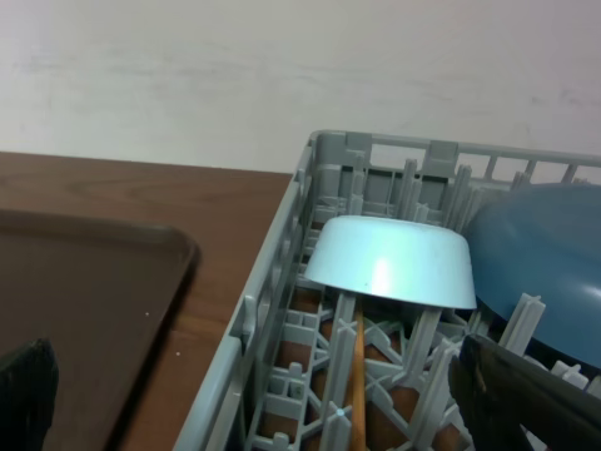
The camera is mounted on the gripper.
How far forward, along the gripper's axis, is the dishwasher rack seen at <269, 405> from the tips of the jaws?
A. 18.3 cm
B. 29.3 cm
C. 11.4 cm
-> C.
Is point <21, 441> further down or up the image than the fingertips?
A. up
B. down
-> B.
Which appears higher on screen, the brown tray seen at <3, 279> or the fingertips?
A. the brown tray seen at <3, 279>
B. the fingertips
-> A.
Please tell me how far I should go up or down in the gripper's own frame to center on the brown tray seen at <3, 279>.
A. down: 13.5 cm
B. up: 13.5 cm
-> A.
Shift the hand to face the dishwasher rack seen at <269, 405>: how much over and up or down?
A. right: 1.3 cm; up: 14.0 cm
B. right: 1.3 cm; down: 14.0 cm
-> B.
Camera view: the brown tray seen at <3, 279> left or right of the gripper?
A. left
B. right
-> A.
